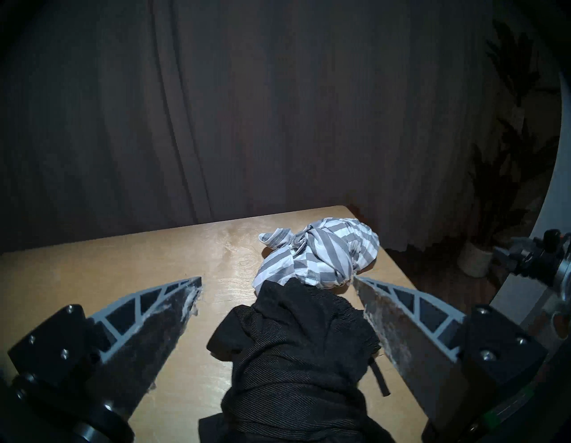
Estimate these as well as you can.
Query: If you measured straight from the surface at <380, 216> to the surface at <295, 125> with a ruler, what would you get? A rough figure will do.
Result: 0.77 meters.
Query: If you measured straight from the surface at <218, 21> to the surface at <236, 165> with a ruler, what would you get? A rough figure will do.
Result: 0.59 meters.
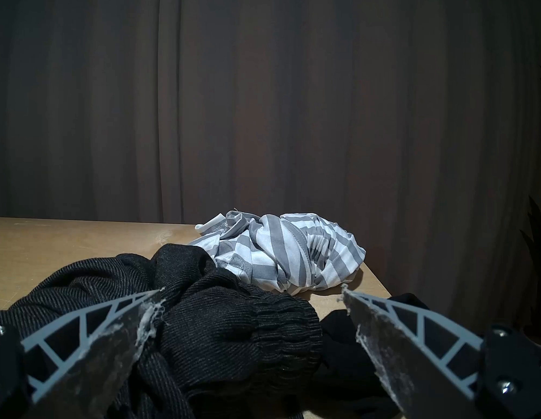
Query: If you measured straight from the surface at <463, 55> to the surface at <166, 283> with a ruler, what would you get? A rough figure will do.
Result: 1.32 meters.
Query: If you measured straight from the surface at <420, 174> to the surface at <224, 190> with a ruler, what would you get? A rough figure will do.
Result: 0.79 meters.
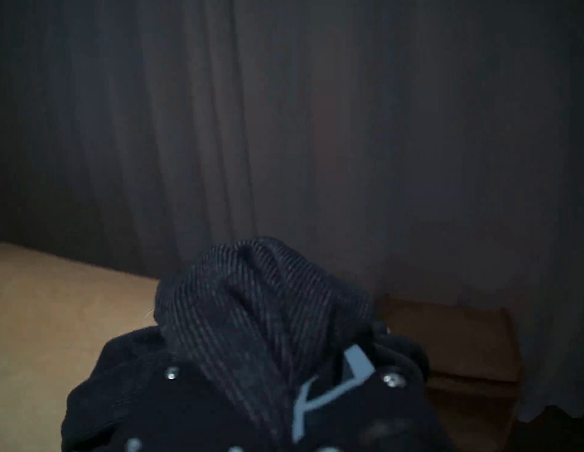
Query: If you measured straight from the surface at <443, 92> to the surface at <129, 130> with a ruler, what would you get? A rough figure will do.
Result: 1.03 meters.
Query: If you measured straight from the surface at <305, 251> to the surface at <65, 309> with a ruler, what would you get? A rough figure will do.
Result: 0.70 meters.
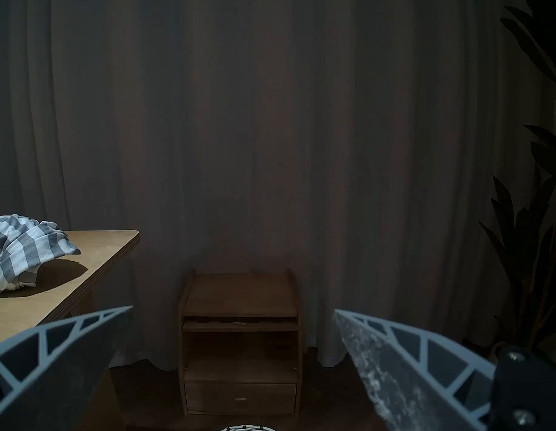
Query: If you measured straight from the surface at <226, 52> to the surface at <79, 92> with a ruler, what would you get? A rough figure will do.
Result: 0.52 meters.
Query: If you measured straight from the surface at <131, 24> to the surface at <463, 21> with a ruler, what would you get? A rough figure will do.
Result: 1.11 meters.
